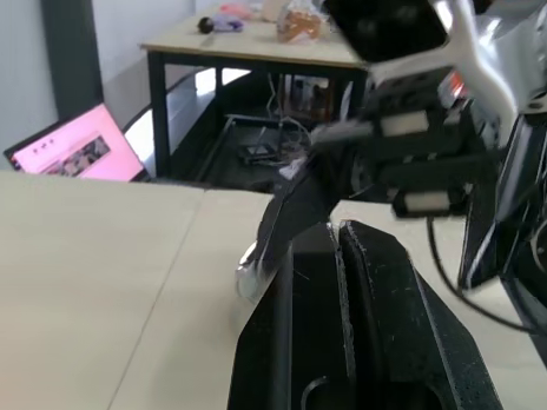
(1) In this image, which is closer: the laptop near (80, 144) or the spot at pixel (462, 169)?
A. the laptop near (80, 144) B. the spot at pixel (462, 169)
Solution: B
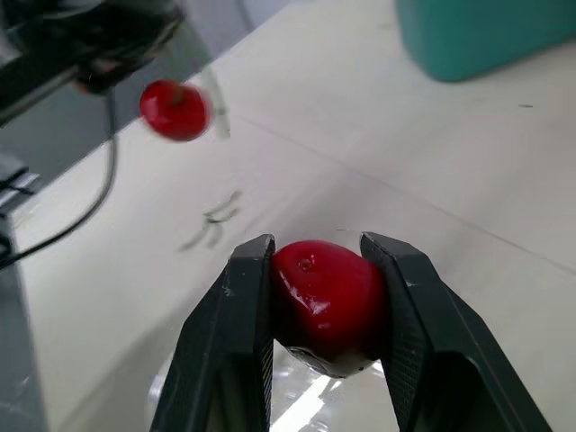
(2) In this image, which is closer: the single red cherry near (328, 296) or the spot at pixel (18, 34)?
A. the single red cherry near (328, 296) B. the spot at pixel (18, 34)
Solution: A
